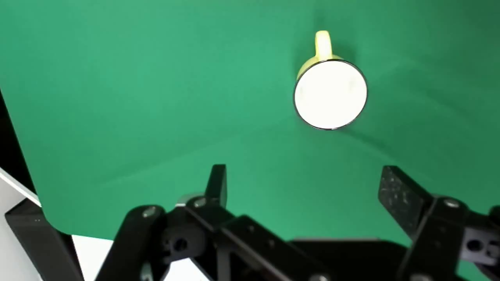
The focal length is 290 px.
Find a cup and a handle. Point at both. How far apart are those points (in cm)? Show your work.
Cup: at (330, 92), depth ≈ 38.4 cm
Handle: at (323, 43), depth ≈ 36.6 cm
Offset across the image ≈ 6.1 cm
Depth offset = 38.4 - 36.6 = 1.8 cm
Total distance = sqrt(offset across the image^2 + depth offset^2) = sqrt(6.1^2 + 1.8^2) = 6.4 cm
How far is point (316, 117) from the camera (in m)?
0.396
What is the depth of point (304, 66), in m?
0.418
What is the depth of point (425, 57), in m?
0.419
